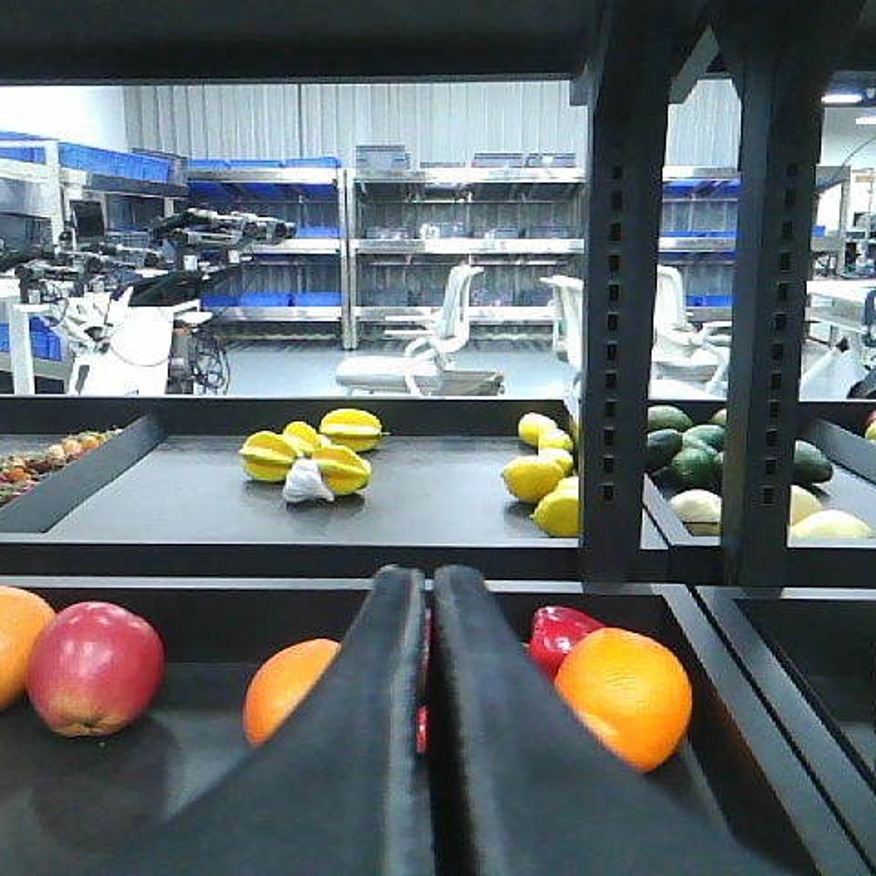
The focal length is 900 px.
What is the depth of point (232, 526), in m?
1.11
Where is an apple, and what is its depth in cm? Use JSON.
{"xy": [95, 661], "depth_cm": 64.3}
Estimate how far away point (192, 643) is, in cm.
77.8
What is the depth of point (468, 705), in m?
0.08
